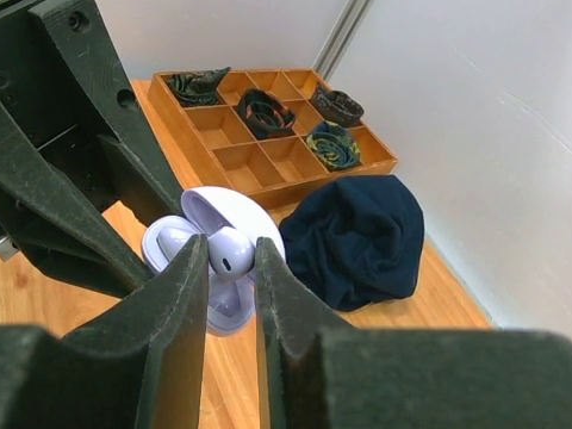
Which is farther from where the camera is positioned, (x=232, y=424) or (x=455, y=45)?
(x=455, y=45)

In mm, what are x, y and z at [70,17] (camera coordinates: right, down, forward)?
(-77, -71, 157)

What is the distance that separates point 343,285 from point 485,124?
347 millimetres

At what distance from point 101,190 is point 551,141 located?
619mm

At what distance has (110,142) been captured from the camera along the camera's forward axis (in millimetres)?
171

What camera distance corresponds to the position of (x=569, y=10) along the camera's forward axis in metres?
0.60

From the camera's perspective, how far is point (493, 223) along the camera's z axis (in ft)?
2.36

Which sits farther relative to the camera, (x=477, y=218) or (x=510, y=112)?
(x=477, y=218)

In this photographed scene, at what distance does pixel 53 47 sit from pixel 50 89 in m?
0.02

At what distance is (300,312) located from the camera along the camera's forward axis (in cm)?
8.8

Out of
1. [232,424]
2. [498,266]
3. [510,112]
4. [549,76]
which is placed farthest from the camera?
[498,266]

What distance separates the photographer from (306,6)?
2.702ft

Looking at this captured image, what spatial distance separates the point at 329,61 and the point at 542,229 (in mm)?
503

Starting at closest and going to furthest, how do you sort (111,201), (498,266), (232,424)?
(111,201) < (232,424) < (498,266)

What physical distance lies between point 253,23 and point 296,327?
0.80 metres

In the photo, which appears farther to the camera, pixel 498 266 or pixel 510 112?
pixel 498 266

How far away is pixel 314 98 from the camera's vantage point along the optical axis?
32.15 inches

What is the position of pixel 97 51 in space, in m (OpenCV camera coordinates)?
(-0.070, -0.060, 0.163)

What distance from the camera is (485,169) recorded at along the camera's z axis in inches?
28.26

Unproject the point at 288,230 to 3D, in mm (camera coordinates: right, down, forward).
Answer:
(3, 20, 613)

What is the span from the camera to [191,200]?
16.3 centimetres

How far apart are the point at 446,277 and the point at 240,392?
401mm

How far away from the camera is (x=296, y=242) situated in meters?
0.59
